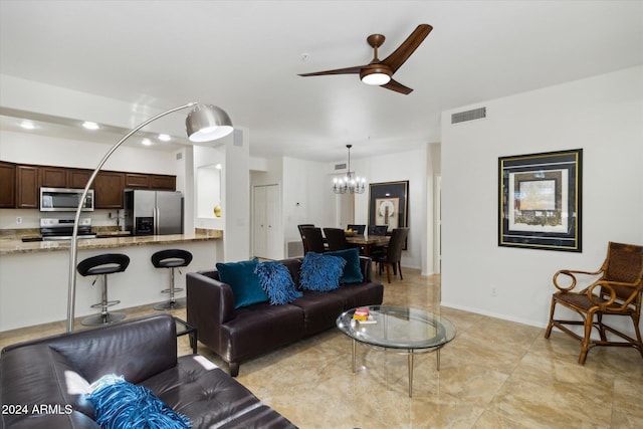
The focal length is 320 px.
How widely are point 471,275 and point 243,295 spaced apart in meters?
2.91

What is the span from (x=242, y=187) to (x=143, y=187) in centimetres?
282

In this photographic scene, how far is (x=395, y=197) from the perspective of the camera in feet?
23.1

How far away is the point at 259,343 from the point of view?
8.39 feet

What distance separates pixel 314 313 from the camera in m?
2.96

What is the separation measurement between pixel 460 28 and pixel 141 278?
4.54 meters

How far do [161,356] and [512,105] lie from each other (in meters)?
4.21

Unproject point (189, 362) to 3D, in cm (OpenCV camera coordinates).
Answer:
(-79, 88, 187)

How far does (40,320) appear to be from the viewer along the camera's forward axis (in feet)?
11.6

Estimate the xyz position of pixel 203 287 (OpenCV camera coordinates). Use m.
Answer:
(-1.01, 0.63, 2.70)

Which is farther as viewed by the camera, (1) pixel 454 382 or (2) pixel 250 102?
(2) pixel 250 102

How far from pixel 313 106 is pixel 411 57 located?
5.11 feet

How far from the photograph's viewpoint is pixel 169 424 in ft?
3.53

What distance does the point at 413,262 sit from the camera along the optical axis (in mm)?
6887

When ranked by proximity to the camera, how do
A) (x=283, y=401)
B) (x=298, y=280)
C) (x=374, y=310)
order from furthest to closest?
(x=298, y=280)
(x=374, y=310)
(x=283, y=401)

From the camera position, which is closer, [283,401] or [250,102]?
[283,401]

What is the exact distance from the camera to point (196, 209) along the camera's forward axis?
5477mm

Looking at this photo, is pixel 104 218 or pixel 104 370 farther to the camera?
pixel 104 218

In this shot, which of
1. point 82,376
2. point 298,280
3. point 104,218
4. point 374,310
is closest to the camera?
point 82,376

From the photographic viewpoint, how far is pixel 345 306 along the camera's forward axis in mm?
3275

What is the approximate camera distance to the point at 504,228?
3.77 meters

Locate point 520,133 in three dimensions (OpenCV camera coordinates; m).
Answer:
(2.30, -0.94, 3.63)

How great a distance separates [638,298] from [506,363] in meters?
1.24
